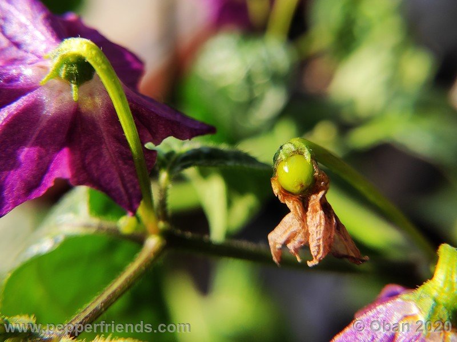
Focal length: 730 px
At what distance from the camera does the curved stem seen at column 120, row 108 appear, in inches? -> 2.3 inches.
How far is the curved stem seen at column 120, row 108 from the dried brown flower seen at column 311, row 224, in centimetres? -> 1.8 centimetres.
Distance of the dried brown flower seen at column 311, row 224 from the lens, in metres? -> 0.056 metres.
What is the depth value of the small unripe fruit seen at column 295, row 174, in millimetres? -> 55 millimetres.
